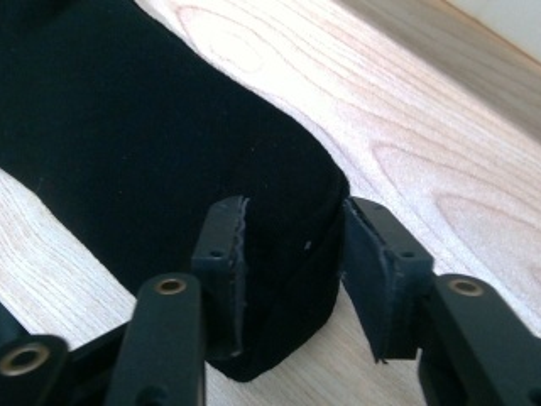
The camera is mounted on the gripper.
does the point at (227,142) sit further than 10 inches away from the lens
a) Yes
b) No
b)

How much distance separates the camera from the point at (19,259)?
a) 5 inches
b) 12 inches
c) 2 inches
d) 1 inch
a)

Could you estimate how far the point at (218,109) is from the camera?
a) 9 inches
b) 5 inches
b)

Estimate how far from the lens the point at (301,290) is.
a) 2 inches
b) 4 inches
b)

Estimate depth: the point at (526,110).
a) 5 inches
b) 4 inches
a)

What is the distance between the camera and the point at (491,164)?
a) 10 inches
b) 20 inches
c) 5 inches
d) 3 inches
c)

